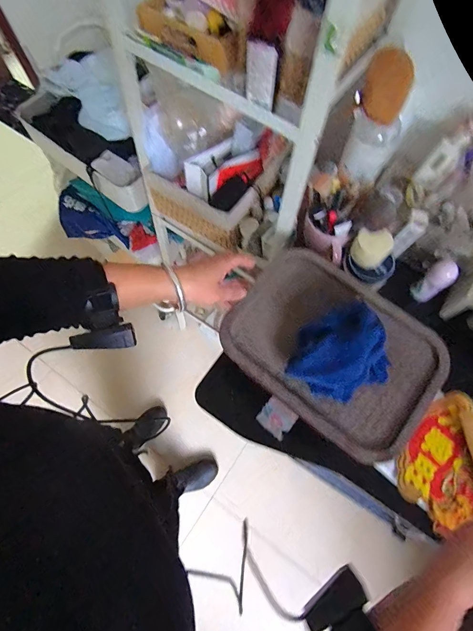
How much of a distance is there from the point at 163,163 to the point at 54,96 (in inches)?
17.26

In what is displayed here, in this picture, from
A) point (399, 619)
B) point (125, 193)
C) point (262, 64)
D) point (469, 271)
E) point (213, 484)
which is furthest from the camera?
point (213, 484)

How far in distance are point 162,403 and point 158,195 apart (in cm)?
87.0

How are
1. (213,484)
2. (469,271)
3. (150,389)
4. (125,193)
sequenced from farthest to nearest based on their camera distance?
(150,389) > (213,484) > (125,193) > (469,271)

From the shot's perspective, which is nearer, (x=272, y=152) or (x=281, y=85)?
(x=281, y=85)

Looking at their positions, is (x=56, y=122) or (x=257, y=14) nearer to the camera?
(x=257, y=14)

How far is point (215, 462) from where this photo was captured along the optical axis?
1.188 m

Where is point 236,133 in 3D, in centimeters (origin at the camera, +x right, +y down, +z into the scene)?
(0.0, -34.8, 63.5)

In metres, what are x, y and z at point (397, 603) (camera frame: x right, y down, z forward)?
(0.165, 0.294, 0.339)

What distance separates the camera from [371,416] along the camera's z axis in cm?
43.9

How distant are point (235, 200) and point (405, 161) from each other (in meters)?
0.311

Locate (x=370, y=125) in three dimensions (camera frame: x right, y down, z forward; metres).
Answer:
(0.212, -0.299, 0.522)

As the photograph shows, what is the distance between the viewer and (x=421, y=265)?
0.655 m

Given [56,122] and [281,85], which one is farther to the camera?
[56,122]

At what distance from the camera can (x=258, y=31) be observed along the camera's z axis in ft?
1.175

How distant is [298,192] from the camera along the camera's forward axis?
0.498m

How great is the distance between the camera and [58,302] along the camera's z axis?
1.187 feet

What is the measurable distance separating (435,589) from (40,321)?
48.9 centimetres

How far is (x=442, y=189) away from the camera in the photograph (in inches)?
23.43

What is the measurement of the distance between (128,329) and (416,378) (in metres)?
0.386

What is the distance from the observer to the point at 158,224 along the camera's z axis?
2.743 ft

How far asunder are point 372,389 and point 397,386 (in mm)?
34

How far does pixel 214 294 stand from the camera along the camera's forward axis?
42.6 centimetres
